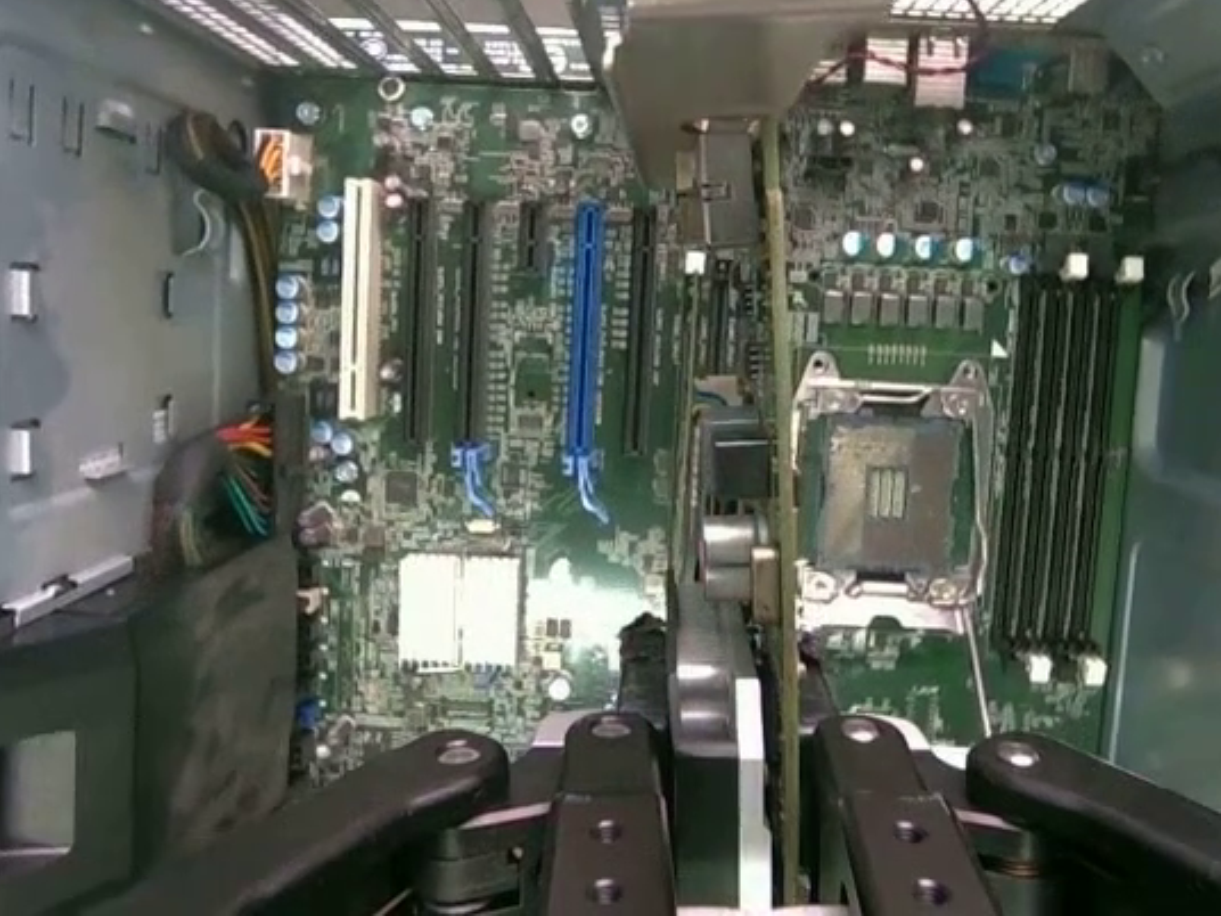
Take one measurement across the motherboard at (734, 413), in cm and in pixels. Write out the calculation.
Actual span ≈ 30.4 cm
Edges: (311, 429), (1131, 399)
Span in the image = sqrt((1131 - 311)^2 + (429 - 399)^2) = 821 px
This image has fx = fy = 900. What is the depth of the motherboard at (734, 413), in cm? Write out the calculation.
Distance from the camera = focal length * actual span / span in the image = 900 * 30.4 / 821 = 33.3 cm
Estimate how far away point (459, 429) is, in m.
0.33
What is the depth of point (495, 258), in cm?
33.0
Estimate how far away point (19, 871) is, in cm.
21.2
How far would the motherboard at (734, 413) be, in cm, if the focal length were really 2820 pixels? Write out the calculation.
Distance from the camera = focal length * actual span / span in the image = 2820 * 30.4 / 821 = 104.4 cm
